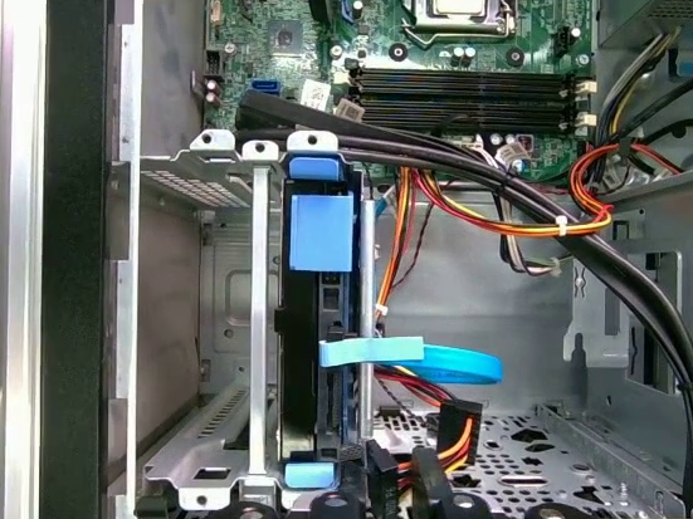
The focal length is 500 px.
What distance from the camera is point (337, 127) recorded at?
24.2cm

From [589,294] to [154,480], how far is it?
229 mm

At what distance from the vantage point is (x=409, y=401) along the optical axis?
319mm

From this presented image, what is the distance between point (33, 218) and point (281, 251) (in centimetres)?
23.8

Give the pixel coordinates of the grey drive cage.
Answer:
[210, 328]

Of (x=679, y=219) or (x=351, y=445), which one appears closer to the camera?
(x=351, y=445)

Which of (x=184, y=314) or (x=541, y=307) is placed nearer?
(x=184, y=314)

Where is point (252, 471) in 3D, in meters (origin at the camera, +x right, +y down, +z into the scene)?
(-0.033, 0.074, 0.172)

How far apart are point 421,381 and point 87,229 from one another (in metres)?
0.14

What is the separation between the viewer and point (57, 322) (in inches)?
6.07

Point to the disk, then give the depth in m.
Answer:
(323,341), 0.174 m

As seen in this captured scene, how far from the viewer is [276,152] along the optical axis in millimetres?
171

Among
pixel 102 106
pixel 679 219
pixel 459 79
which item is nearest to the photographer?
pixel 102 106

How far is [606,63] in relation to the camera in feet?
1.06

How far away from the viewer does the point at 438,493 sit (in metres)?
0.12

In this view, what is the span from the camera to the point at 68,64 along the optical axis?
0.512 feet

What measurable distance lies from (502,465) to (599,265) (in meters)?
0.10

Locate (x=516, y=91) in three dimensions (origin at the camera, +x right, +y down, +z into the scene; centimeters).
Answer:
(10.6, -10.5, 30.8)

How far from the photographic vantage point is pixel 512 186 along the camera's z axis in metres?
0.25
